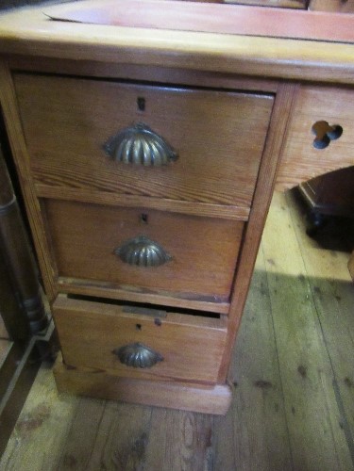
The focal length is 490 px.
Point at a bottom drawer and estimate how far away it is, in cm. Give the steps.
Location: (140, 340)
Edges: (57, 327), (221, 353)
Size in pixels = sqrt((221 - 57)^2 + (353 - 327)^2) = 166 px
True size ≈ 30.5 cm
Distance = focal length * true size / size in pixels = 490 * 30.5 / 166 = 90.0 cm
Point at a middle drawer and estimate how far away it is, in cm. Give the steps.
Location: (144, 249)
Edges: (48, 232), (235, 264)
Size in pixels = sqrt((235 - 48)^2 + (264 - 232)^2) = 190 px
True size ≈ 30.5 cm
Distance = focal length * true size / size in pixels = 490 * 30.5 / 190 = 78.7 cm
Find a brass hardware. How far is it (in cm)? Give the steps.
Location: (140, 147)
Edges: (106, 142), (177, 154)
Size in pixels = sqrt((177 - 106)^2 + (154 - 142)^2) = 72 px
True size ≈ 9.5 cm
Distance = focal length * true size / size in pixels = 490 * 9.5 / 72 = 64.7 cm
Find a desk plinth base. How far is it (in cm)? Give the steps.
Location: (143, 389)
Edges: (56, 378), (229, 402)
Size in pixels = sqrt((229 - 56)^2 + (402 - 378)^2) = 175 px
True size ≈ 36.7 cm
Distance = focal length * true size / size in pixels = 490 * 36.7 / 175 = 102.8 cm
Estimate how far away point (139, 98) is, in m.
0.632
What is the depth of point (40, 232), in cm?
77.9
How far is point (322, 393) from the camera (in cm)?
111.7
